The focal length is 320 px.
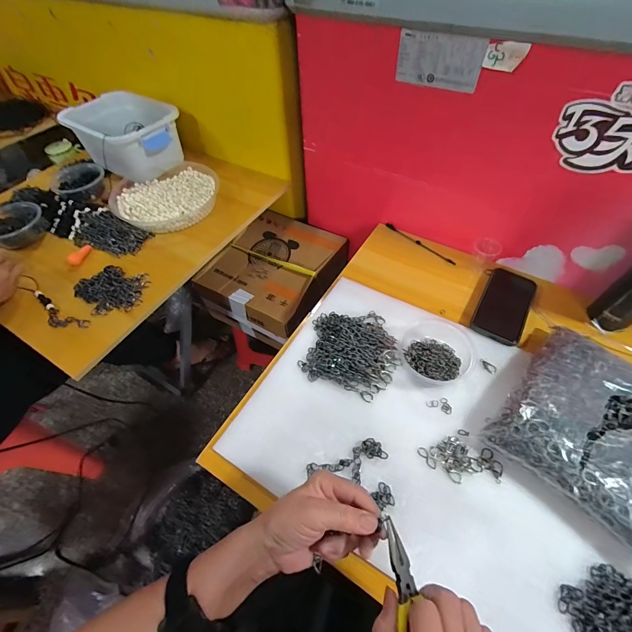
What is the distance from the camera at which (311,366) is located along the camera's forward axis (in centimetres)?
52.7

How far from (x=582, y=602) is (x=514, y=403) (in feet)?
0.706

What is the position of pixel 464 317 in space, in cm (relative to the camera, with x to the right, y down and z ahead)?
(27.4, 0.3, 59.4)

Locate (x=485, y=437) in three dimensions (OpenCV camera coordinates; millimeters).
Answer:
(231, 166, 440)

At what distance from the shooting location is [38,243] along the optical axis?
2.665ft

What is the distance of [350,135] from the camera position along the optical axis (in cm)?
66.3

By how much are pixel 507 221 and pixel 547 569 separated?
0.558 meters

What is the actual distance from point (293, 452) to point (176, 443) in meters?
0.722

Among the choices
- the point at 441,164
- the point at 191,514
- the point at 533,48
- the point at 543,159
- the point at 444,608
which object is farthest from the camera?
the point at 191,514

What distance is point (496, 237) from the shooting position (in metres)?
0.661

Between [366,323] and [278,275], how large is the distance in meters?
0.339

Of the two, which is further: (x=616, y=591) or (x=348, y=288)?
(x=348, y=288)

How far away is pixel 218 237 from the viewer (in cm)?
69.6

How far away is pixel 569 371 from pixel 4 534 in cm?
149.4

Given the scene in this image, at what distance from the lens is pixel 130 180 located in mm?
863

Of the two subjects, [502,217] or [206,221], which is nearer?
[502,217]

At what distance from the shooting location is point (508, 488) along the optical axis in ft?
1.376

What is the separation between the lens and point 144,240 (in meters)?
0.723

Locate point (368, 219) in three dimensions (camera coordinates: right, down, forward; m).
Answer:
(0.127, -0.235, 0.784)

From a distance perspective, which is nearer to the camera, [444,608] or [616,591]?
[444,608]

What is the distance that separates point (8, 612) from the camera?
71.6 centimetres

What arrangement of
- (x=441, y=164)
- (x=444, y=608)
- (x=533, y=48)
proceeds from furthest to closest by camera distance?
1. (x=441, y=164)
2. (x=533, y=48)
3. (x=444, y=608)

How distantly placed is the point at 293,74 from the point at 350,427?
0.708m
